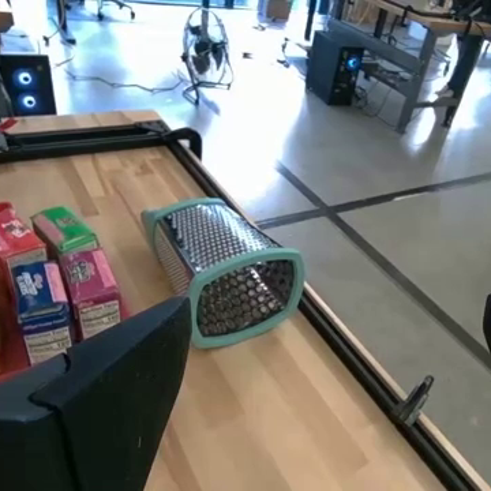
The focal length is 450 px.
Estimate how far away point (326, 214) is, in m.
2.403
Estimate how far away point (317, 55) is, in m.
3.616
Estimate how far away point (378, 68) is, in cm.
355.5
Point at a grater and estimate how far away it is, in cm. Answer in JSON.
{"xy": [244, 259], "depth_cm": 49.2}
